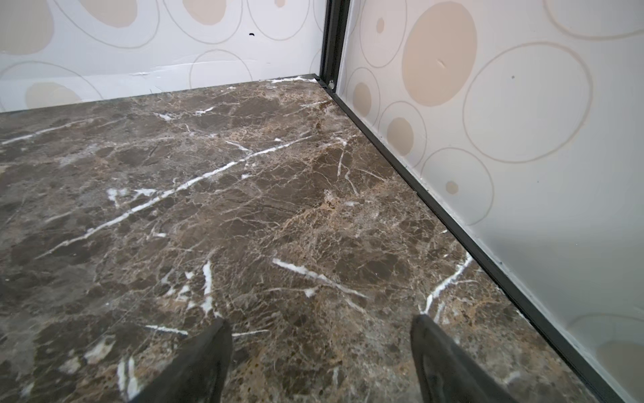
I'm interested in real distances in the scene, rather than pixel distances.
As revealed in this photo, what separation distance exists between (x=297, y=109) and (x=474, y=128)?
23.6 centimetres

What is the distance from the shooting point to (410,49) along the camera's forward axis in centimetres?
30.9

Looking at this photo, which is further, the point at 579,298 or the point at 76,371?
the point at 579,298

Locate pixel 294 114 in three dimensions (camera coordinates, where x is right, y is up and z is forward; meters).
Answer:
(-0.041, 0.118, 0.336)

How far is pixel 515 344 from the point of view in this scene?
180 millimetres

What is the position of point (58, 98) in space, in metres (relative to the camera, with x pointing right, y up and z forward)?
(-0.367, 0.131, 0.314)

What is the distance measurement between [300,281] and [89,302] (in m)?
0.154

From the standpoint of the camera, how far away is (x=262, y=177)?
0.838 ft

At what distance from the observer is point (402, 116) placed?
350 millimetres

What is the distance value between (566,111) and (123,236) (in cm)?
39.8

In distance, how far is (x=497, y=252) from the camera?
0.279 m

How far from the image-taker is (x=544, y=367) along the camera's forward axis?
17.2 cm

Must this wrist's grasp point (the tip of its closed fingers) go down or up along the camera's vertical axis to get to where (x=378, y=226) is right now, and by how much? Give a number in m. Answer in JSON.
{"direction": "up", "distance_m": 0.024}

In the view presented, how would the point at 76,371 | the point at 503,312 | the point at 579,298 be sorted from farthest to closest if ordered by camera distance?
1. the point at 579,298
2. the point at 503,312
3. the point at 76,371

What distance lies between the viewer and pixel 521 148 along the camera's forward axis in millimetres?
231

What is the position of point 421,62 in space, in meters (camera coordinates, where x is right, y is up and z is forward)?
(0.132, 0.170, 0.300)

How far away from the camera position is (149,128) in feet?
0.929

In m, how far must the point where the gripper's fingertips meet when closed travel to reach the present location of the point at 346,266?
0.111

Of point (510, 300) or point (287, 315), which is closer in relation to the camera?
point (287, 315)

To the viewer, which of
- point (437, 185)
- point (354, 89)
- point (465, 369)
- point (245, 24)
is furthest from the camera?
point (354, 89)

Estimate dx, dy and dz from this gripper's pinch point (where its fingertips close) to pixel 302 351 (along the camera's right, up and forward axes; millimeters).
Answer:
(-13, -51, 67)

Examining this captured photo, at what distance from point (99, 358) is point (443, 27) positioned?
42.2 centimetres

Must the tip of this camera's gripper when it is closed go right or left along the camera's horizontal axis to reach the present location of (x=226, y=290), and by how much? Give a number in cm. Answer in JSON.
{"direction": "left", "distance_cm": 7.5}

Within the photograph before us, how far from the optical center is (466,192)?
0.293 metres

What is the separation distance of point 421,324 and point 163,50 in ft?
1.471

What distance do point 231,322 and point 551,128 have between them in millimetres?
317

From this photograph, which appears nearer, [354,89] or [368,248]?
[368,248]
